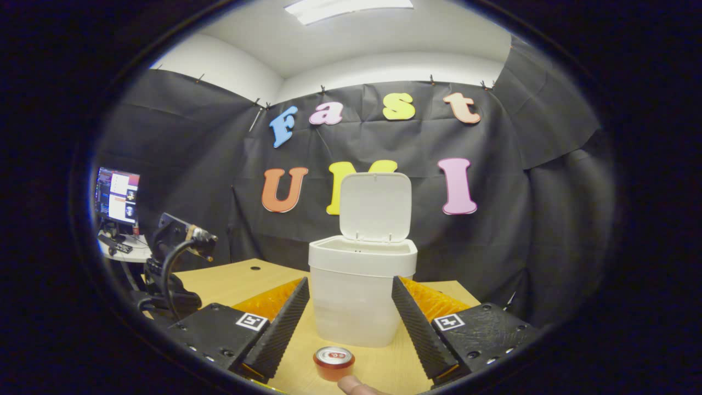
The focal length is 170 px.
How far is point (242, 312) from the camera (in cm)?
6.5
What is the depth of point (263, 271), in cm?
75.3
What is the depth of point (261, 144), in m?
1.073
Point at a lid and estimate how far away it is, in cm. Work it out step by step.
Pixel: (376, 192)
Opposite edges: (339, 207), (411, 207)
Size in the image = 411 - 339 = 72 px
True size ≈ 19.4 cm
Distance = focal length · true size / size in the image = 170 · 19.4 / 72 = 45.8 cm
